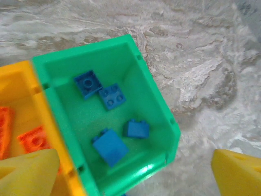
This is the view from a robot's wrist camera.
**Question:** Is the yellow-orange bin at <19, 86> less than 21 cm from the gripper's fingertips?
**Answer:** Yes

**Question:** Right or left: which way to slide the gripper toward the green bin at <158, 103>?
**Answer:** Right

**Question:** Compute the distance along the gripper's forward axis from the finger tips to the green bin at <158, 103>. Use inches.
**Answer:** 4.0 in

